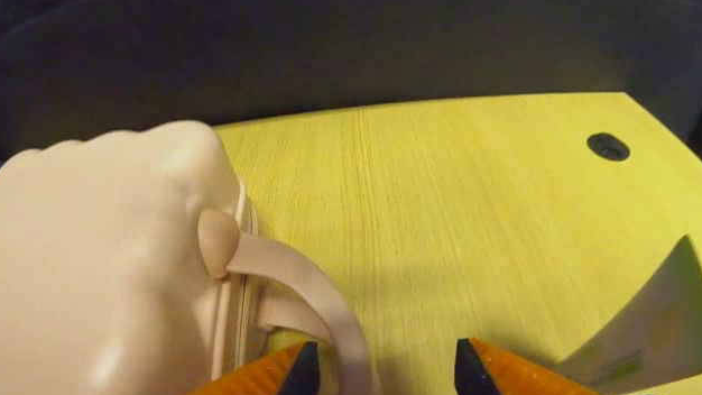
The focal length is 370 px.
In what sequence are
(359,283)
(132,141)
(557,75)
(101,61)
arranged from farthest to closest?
(557,75)
(101,61)
(359,283)
(132,141)

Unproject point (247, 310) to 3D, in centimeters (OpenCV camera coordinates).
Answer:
(-5.5, 6.7, 17.5)

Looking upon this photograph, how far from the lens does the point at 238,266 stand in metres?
0.16

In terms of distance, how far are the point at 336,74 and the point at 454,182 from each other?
196mm

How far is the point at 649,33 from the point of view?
1.027 feet

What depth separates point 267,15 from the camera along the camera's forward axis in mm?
312

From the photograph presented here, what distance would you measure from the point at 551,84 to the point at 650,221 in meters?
0.25

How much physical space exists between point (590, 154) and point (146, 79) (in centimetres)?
52.5

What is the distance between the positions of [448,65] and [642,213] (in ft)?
0.93

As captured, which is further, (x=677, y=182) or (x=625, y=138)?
(x=625, y=138)

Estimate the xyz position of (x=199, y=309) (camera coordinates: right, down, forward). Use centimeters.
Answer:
(-6.6, 5.5, 13.9)

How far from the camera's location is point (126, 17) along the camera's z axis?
10.93 inches

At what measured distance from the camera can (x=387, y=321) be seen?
0.24m

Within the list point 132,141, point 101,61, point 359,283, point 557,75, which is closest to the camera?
point 132,141

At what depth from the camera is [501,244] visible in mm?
274

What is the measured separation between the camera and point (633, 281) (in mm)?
215

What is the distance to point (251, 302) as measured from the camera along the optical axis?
18.3cm

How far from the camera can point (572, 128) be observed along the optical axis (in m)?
0.37

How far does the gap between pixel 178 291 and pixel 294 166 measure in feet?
0.86

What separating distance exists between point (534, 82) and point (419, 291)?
1.121 ft

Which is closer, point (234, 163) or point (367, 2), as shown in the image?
point (367, 2)

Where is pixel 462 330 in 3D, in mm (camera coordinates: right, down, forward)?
(74, 104, 222)
